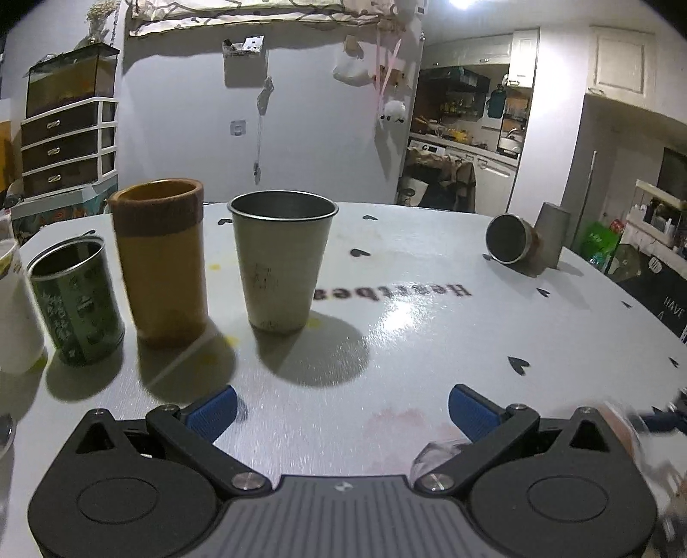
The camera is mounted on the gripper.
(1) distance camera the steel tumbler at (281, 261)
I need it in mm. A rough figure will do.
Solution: roughly 213 mm
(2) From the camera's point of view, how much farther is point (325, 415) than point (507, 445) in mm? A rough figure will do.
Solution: roughly 122 mm
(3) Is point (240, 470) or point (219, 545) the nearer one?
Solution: point (219, 545)
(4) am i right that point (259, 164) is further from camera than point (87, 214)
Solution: yep
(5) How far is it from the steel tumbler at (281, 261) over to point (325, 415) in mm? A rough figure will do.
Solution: roughly 105 mm
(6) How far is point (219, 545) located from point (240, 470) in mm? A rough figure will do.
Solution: roughly 23 mm
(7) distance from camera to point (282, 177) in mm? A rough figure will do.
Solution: roughly 1067 mm
